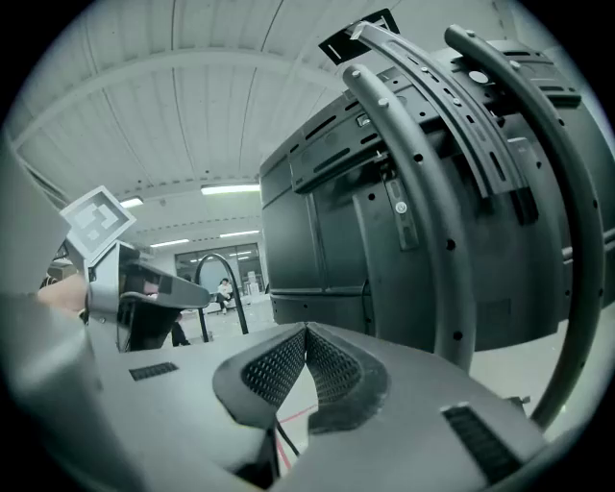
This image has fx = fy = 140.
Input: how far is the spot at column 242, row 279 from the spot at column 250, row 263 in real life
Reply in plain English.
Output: A straight line from the spot at column 250, row 263 to the spot at column 242, row 279 would be 21.1 inches long.
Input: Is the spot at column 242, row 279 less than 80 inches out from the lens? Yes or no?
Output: No.
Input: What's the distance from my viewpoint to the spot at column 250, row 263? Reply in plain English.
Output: The distance from the camera to the spot at column 250, row 263 is 168.2 inches.
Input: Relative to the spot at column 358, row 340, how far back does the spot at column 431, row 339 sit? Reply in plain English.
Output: From the viewpoint, the spot at column 431, row 339 is farther than the spot at column 358, row 340 by approximately 3.6 inches.
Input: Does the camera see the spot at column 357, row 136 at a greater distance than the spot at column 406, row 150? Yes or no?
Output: Yes.
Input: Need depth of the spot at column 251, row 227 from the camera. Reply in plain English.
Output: Looking through the camera, the spot at column 251, row 227 is about 170.1 inches away.
